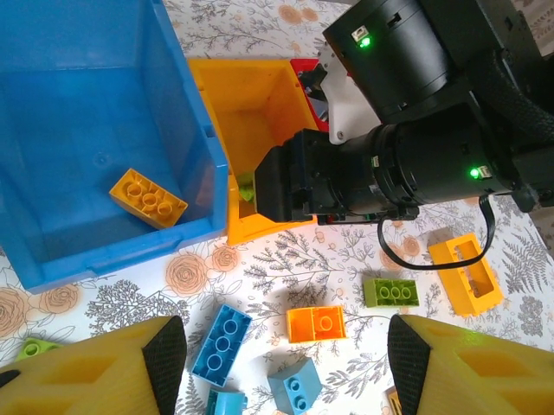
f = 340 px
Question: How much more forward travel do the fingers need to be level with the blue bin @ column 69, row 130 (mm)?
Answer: About 258 mm

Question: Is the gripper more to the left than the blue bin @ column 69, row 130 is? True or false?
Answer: False

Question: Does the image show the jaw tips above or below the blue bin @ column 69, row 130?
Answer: Below

